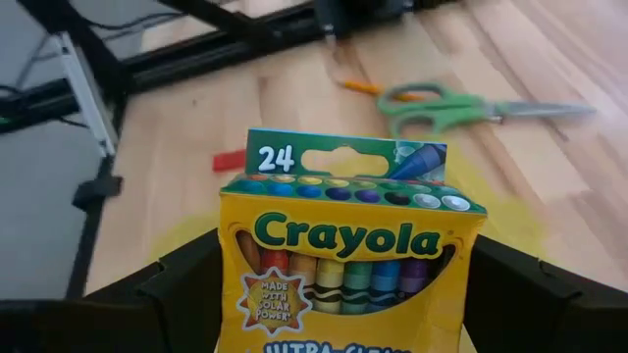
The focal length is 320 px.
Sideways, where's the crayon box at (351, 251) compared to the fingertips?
0.1 cm right
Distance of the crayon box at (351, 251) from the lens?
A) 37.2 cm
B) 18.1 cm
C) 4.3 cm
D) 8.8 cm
D
